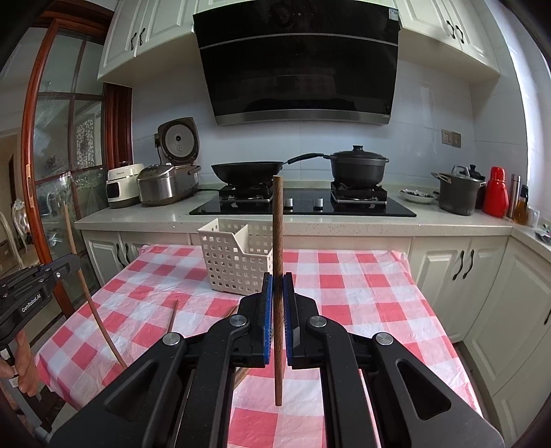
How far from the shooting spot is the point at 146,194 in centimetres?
85.5

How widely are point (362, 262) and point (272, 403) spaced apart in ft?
1.42

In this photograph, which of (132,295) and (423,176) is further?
(423,176)

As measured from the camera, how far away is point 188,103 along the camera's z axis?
104.8 centimetres

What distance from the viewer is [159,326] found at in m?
0.33

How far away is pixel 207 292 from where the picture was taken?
446mm

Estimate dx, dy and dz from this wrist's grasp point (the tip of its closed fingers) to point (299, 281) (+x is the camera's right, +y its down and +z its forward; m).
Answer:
(0.053, 0.088, 0.355)

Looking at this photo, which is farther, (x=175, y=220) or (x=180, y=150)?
(x=180, y=150)

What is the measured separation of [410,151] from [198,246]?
46.90 inches

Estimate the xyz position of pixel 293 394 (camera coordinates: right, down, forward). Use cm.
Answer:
(2.2, 22.3, 21.9)

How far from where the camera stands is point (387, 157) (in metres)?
1.03

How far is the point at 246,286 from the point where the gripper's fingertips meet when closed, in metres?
0.31

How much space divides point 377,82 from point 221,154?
0.92 m

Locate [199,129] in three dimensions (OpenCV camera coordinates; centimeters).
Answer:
(-45.7, -58.1, 110.0)

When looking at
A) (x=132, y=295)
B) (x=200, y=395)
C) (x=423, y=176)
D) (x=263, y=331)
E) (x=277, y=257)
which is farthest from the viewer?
(x=423, y=176)

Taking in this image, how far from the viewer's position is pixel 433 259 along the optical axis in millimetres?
601

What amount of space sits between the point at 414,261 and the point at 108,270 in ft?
4.47

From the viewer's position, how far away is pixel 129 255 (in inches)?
29.83

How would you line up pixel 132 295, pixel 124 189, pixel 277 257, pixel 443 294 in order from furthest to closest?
pixel 124 189 → pixel 443 294 → pixel 132 295 → pixel 277 257

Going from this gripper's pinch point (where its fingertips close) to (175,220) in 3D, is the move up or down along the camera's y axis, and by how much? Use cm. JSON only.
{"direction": "up", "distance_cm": 6.0}

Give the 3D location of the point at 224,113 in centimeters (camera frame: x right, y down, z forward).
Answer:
(-26.5, -58.0, 95.2)

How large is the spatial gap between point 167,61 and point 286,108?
3.022ft

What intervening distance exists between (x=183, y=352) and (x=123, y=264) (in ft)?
3.25

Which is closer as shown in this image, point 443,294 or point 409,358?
point 409,358

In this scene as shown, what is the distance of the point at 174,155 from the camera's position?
3.579 ft

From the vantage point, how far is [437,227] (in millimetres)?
538

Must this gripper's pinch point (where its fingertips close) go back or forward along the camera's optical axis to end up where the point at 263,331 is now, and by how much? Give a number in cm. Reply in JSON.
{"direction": "back", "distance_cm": 6.1}
